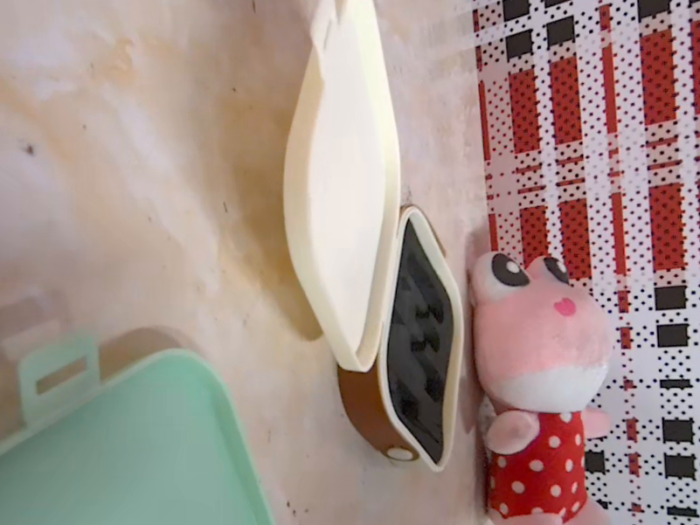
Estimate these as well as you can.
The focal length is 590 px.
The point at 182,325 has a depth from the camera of 16.2 cm.
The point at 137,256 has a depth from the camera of 14.9 cm.
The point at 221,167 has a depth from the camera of 18.9 cm.
